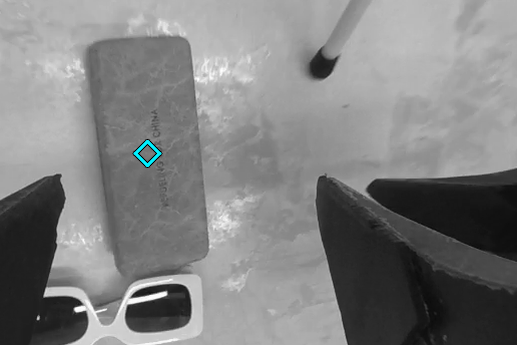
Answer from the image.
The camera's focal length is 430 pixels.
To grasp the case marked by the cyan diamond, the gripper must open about 68 mm.
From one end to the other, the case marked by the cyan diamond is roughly 160 mm.
